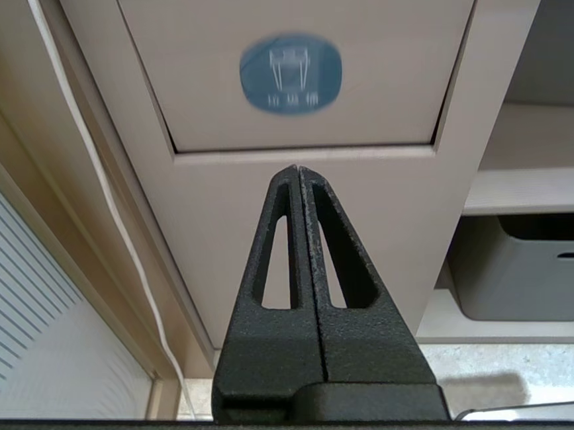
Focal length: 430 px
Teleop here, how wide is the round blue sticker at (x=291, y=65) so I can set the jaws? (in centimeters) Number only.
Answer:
10.1
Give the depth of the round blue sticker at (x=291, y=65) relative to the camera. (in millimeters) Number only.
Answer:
421
